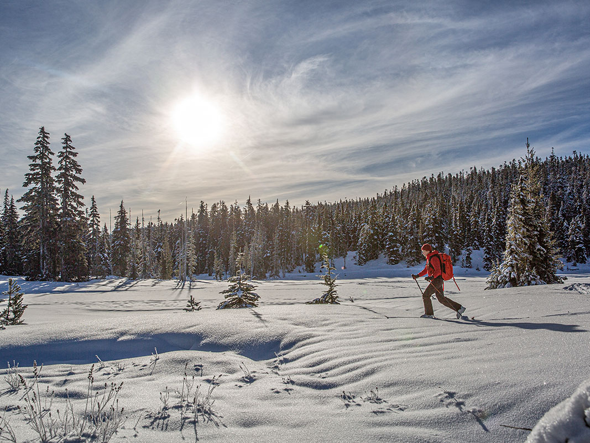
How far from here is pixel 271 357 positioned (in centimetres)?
494

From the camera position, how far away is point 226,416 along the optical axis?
2968mm

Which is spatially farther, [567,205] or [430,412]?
[567,205]

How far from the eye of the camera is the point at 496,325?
229 inches

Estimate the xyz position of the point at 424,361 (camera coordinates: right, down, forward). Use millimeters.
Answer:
(1612, 1740, 3947)

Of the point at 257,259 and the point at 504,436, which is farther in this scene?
the point at 257,259

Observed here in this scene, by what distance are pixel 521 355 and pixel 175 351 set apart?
15.5 feet

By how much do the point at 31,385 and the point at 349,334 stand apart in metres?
4.32

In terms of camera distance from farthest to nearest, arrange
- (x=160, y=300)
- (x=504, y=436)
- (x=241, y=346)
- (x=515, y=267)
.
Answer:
(x=160, y=300), (x=515, y=267), (x=241, y=346), (x=504, y=436)

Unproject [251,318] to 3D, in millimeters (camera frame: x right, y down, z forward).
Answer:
(-903, 2052, 6763)

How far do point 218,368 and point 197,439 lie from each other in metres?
1.79

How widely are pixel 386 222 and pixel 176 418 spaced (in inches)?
2789

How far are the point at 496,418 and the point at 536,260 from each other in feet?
50.9

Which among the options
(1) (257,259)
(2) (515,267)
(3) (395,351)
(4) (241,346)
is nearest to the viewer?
(3) (395,351)

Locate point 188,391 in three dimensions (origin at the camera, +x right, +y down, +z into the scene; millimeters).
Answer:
(-1114, 1778, 3372)

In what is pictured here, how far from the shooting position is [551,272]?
14679 millimetres

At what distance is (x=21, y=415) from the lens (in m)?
3.04

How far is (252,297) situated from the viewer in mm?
11497

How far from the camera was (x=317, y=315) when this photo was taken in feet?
23.0

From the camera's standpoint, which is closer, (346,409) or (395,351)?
(346,409)

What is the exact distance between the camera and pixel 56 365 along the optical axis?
15.2ft

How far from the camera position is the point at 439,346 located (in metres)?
4.51

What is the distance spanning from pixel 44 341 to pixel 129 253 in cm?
4842
